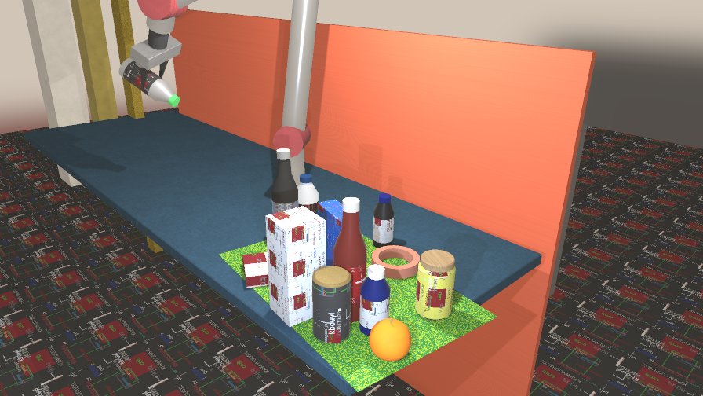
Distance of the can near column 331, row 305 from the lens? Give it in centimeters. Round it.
85 centimeters
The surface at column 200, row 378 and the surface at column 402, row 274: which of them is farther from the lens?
the surface at column 200, row 378
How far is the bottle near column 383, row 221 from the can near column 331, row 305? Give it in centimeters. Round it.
37 centimeters
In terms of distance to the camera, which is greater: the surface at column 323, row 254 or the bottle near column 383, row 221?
the bottle near column 383, row 221
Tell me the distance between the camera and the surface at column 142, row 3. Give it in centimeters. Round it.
115 centimeters
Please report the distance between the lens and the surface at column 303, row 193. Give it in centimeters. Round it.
121 centimeters
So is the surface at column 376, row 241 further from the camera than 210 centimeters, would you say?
no
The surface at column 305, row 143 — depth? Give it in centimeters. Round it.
135 centimeters
